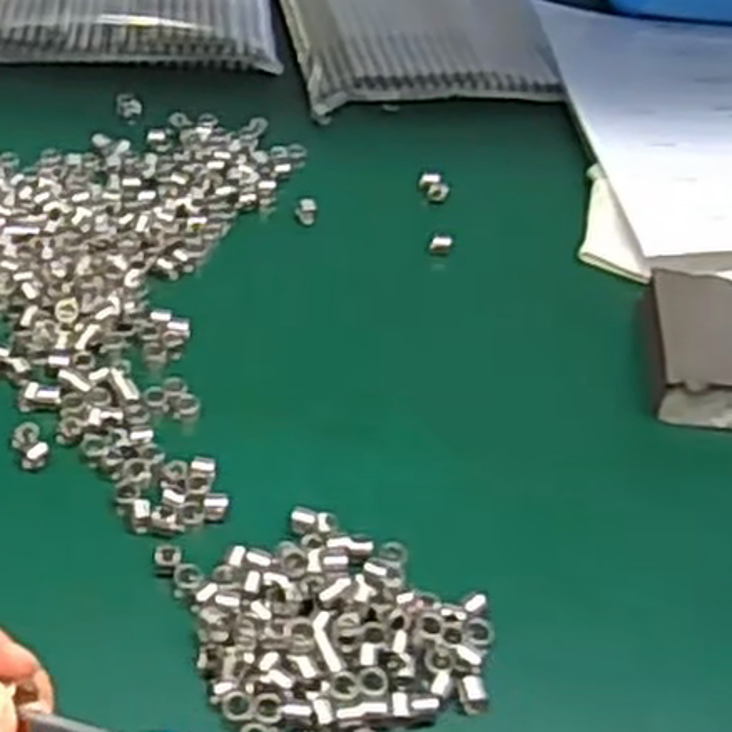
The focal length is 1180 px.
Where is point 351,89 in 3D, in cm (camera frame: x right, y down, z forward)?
(-0.8, -16.8, 70.5)

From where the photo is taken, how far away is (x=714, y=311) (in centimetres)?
56.5

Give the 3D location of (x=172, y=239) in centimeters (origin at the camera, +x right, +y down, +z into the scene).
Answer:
(-9.6, -6.3, 58.0)

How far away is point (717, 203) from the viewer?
0.63 metres

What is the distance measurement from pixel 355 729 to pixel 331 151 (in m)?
0.36

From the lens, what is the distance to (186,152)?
0.64m

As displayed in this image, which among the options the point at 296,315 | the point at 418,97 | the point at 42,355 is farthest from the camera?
the point at 418,97

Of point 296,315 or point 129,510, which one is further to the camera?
point 296,315

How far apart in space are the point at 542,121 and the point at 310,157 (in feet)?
0.49

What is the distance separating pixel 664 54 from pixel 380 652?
0.53 metres

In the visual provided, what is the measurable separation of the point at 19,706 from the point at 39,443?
0.19 metres

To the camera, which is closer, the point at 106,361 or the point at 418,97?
the point at 106,361

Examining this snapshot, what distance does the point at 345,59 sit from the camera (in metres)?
0.72

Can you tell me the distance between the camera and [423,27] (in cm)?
75.4

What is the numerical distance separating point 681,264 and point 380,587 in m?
0.25

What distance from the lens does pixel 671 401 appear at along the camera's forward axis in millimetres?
532

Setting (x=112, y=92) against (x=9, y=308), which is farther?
(x=112, y=92)

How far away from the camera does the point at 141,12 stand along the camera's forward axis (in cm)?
73.6

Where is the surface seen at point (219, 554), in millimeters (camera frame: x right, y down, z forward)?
(-55, 69, 447)

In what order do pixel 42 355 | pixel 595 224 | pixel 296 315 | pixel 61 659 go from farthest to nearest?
pixel 595 224
pixel 296 315
pixel 42 355
pixel 61 659

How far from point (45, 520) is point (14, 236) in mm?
171

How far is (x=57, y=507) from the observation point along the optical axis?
0.46m

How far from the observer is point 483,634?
17.16 inches
